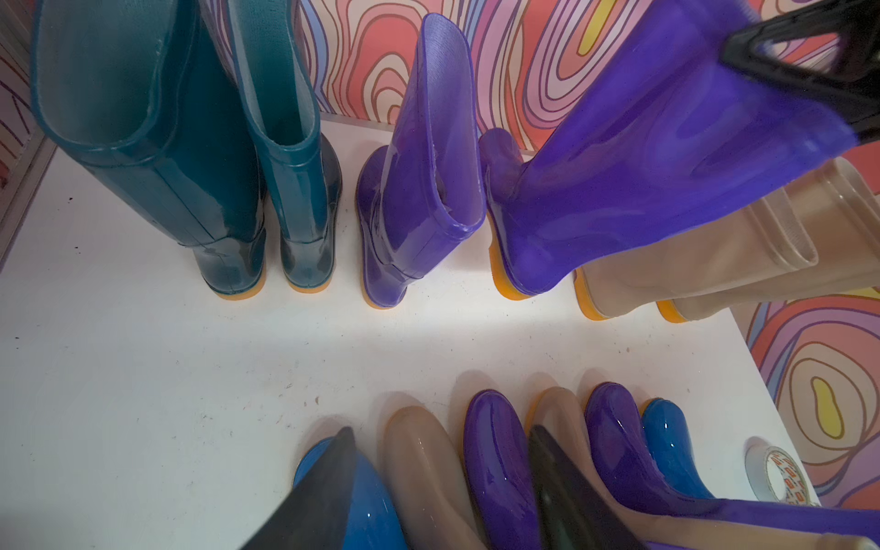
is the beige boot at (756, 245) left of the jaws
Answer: no
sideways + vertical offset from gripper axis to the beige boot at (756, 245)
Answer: 30.7 centimeters right / 2.6 centimeters down
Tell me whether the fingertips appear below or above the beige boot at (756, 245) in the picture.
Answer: below
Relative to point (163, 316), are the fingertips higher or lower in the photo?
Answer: lower
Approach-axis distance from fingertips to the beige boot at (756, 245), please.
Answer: 21.4 centimeters
